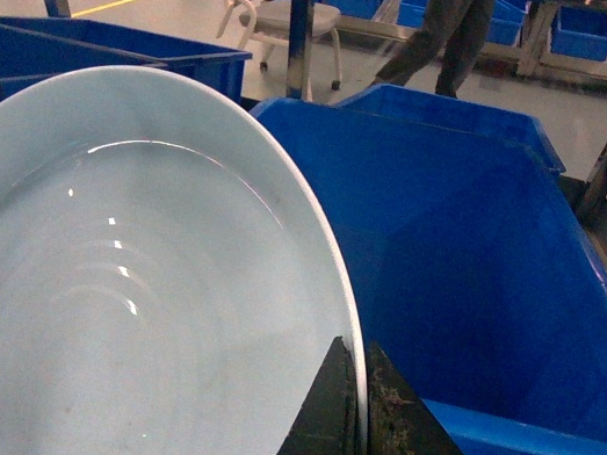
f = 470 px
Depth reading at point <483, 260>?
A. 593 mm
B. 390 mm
A
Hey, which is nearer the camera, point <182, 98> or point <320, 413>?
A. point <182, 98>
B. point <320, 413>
B
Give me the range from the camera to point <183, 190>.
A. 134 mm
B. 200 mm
A
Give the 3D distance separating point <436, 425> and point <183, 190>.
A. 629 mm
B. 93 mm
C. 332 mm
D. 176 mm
B
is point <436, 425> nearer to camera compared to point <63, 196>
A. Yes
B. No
A
